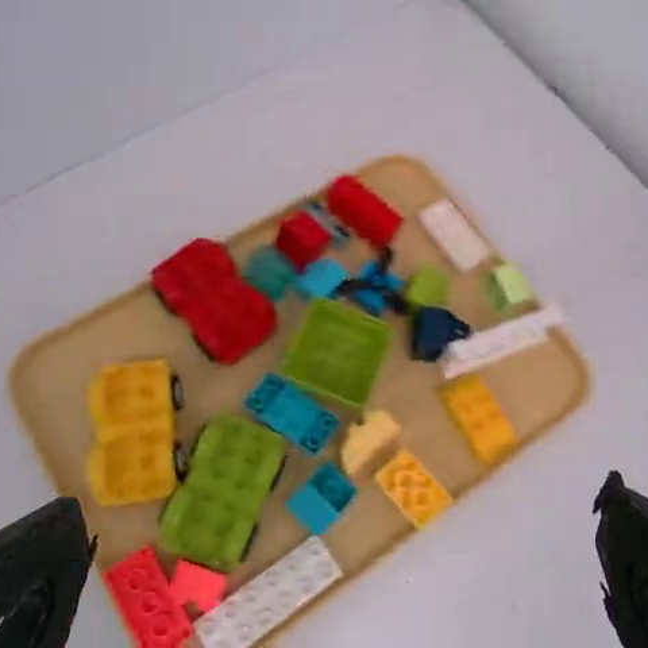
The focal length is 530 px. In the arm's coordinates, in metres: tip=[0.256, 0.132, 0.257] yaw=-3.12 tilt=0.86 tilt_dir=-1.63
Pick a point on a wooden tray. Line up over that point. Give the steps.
Wooden tray: at (51, 343)
Spot straight below the gripper: (303, 544)
Gap right in the image ≈ -0.191 m
Gap up in the image ≈ 0.138 m
Image right, in the arm's axes = (cos(yaw), sin(yaw)) = (cos(-3.12), sin(-3.12)) = (-1.000, -0.022)
Image up, in the arm's axes = (-sin(yaw), cos(yaw)) = (0.022, -1.000)
Move = gap right · image right + gap up · image up = -0.191 · (-1.000, -0.022) + 0.138 · (0.022, -1.000) = (0.194, -0.134) m
Target = tip + move = (0.256, 0.132) + (0.194, -0.134) = (0.450, -0.002) m
Distance to move = √(0.194² + (-0.134)²) = 0.236 m
Lined up already (within 0.02 m)? 0.236 ≥ 0.02, so no
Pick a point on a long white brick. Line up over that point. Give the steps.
Long white brick: at (270, 593)
Spot straight below the gripper: (303, 544)
Gap right in the image ≈ -0.021 m
Gap up in the image ≈ -0.031 m
Image right, in the arm's axes = (cos(yaw), sin(yaw)) = (cos(-3.12), sin(-3.12)) = (-1.000, -0.022)
Image up, in the arm's axes = (-sin(yaw), cos(yaw)) = (0.022, -1.000)
Move = gap right · image right + gap up · image up = -0.021 · (-1.000, -0.022) + (-0.031) · (0.022, -1.000) = (0.020, 0.031) m
Target = tip + move = (0.256, 0.132) + (0.020, 0.031) = (0.276, 0.163) m
Distance to move = √(0.020² + 0.031²) = 0.037 m
Lined up already (within 0.02 m)? 0.037 ≥ 0.02, so no
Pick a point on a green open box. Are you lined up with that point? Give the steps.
Green open box: at (338, 351)
Spot straight below the gripper: (303, 544)
Gap right in the image ≈ 0.022 m
Gap up in the image ≈ 0.131 m
Image right, in the arm's axes = (cos(yaw), sin(yaw)) = (cos(-3.12), sin(-3.12)) = (-1.000, -0.022)
Image up, in the arm's axes = (-sin(yaw), cos(yaw)) = (0.022, -1.000)
Move = gap right · image right + gap up · image up = 0.022 · (-1.000, -0.022) + 0.131 · (0.022, -1.000) = (-0.019, -0.131) m
Target = tip + move = (0.256, 0.132) + (-0.019, -0.131) = (0.237, 0.001) m
Distance to move = √((-0.019)² + (-0.131)²) = 0.132 m
Lined up (within 0.02 m)? 0.132 ≥ 0.02, so no
